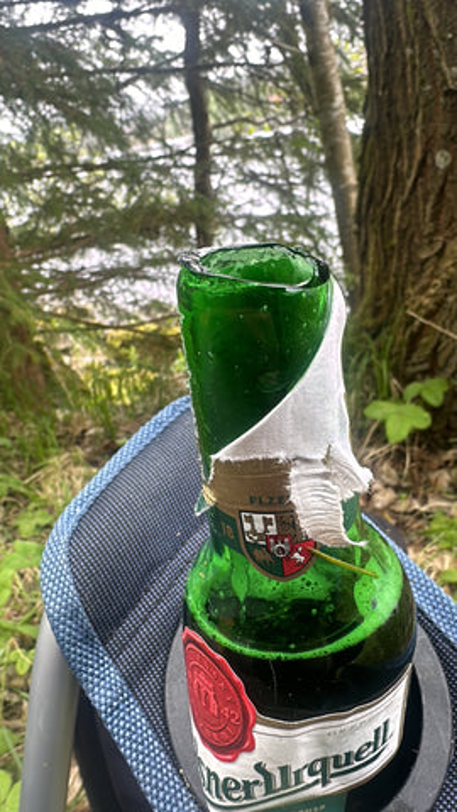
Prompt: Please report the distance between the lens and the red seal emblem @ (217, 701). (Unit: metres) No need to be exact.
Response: roughly 0.23 m

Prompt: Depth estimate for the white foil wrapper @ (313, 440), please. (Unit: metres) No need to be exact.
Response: roughly 0.20 m

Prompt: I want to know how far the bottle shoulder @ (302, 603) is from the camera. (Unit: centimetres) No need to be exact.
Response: roughly 23 cm

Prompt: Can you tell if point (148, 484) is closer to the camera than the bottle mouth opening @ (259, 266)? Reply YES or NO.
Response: NO

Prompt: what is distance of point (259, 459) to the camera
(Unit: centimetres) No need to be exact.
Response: roughly 20 cm

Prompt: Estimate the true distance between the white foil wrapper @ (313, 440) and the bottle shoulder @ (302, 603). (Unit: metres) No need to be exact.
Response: roughly 0.05 m

